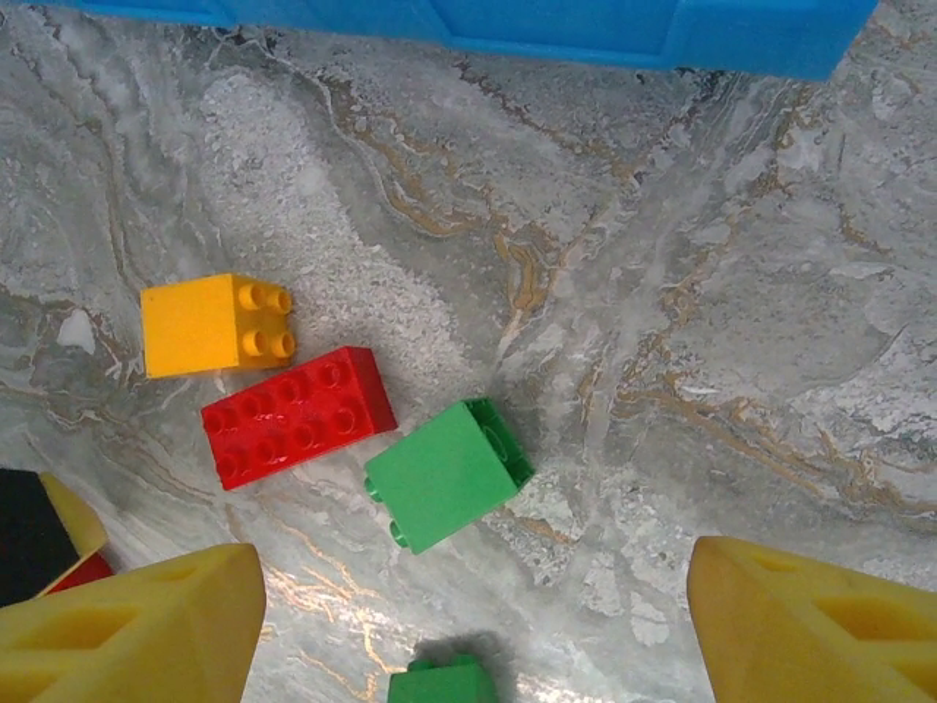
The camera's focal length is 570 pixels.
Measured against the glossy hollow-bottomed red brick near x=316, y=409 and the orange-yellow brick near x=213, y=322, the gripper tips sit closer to the glossy hollow-bottomed red brick.
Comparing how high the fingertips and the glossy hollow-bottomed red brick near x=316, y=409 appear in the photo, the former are lower.
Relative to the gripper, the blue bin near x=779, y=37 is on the right.
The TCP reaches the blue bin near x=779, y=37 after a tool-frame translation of 7.6 centimetres right, 8.3 centimetres up and 9.0 centimetres forward.
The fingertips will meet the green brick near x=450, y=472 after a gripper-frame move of 0.7 centimetres left, 3.2 centimetres down and 6.8 centimetres forward.
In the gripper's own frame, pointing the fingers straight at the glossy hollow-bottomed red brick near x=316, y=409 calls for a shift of 5.3 centimetres left and 2.9 centimetres down.
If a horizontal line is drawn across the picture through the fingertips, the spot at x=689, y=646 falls below it.
